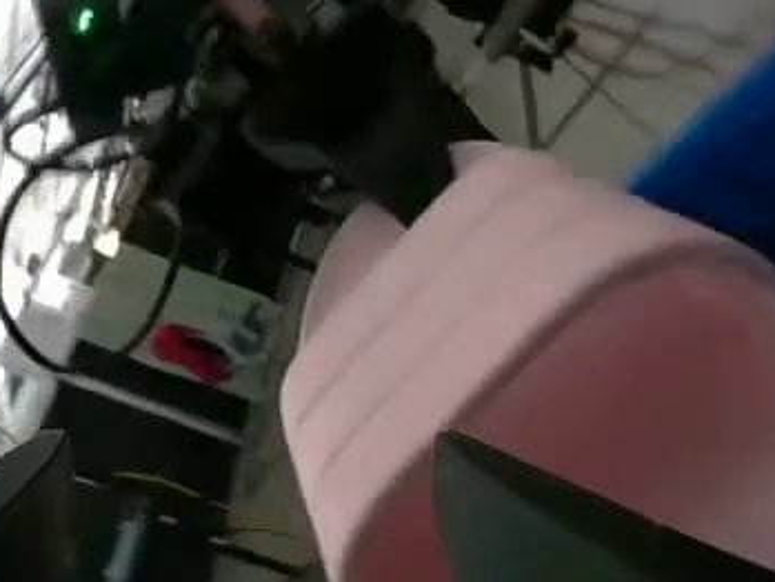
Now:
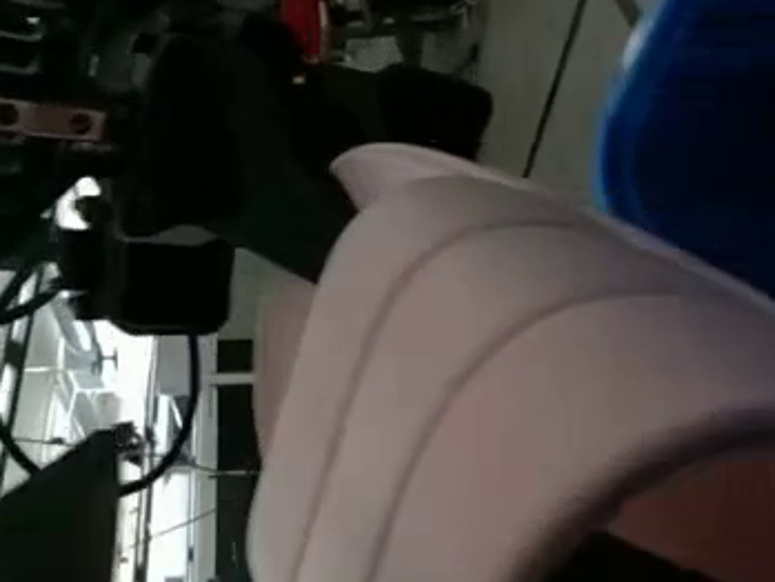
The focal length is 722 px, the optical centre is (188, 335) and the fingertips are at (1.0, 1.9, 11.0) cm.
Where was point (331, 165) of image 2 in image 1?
[450, 145]
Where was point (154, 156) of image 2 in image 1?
[306, 83]
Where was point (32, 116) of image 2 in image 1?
out of view
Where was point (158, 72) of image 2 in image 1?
[348, 23]
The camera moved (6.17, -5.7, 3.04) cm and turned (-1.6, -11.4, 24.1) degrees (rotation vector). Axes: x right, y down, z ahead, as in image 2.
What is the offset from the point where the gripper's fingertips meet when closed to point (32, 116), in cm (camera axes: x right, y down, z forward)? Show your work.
Match in image 1: out of view, so can't triangulate
Depth by eye ≈ 18.5 cm
Right of the camera = (x − centre x) × depth / focal length = (32 − 188) × 18.5 / 722 = -4.0 cm
Down from the camera = (y − centre y) × depth / focal length = (116 − 335) × 18.5 / 722 = -5.6 cm
Offset = (right, down, depth) − fingertips = (-4.0, -5.6, 18.5) − (1.0, 1.9, 11.0) = (-5.0, -7.5, 7.5) cm
Between the fingers? no
